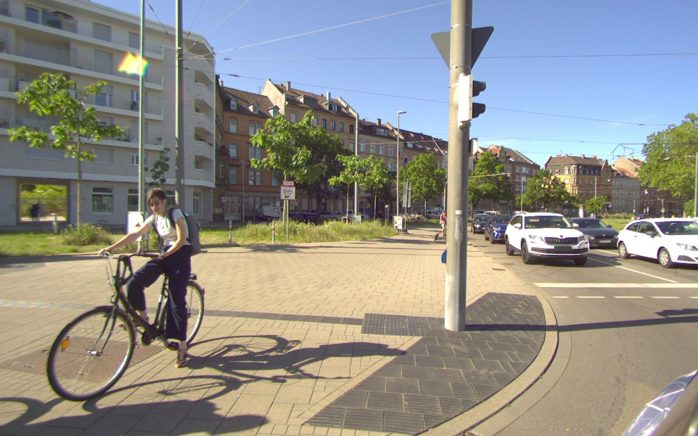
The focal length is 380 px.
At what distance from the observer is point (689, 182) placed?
58.4 metres

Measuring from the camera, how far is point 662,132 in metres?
66.1

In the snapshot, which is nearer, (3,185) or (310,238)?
(310,238)

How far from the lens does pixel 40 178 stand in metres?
31.8

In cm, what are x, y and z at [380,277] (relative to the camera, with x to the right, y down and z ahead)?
(70, 126, 851)

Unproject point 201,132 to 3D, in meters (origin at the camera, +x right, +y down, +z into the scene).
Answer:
(-16.13, -8.98, 41.80)

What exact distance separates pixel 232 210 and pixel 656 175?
68.2 m

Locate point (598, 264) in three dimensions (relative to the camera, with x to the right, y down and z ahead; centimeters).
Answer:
(755, 137, 1154)

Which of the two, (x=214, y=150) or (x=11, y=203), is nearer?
(x=11, y=203)

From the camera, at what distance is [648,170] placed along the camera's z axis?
6413 centimetres

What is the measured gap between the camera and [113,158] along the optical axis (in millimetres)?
34274

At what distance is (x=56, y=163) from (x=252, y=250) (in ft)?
93.9

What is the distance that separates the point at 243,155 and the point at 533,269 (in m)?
52.7

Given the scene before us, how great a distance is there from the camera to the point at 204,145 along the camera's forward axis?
39.5m

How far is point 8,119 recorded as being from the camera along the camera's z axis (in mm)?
29596

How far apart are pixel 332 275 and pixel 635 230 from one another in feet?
36.8

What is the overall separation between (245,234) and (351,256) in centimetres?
911

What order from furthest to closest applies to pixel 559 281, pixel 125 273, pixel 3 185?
pixel 3 185
pixel 559 281
pixel 125 273

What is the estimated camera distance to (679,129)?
2402 inches

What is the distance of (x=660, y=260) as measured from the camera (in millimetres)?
12359

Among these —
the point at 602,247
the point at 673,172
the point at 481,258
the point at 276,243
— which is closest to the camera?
the point at 481,258

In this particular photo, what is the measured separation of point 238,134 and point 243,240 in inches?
1750

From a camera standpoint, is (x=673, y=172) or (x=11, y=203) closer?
(x=11, y=203)
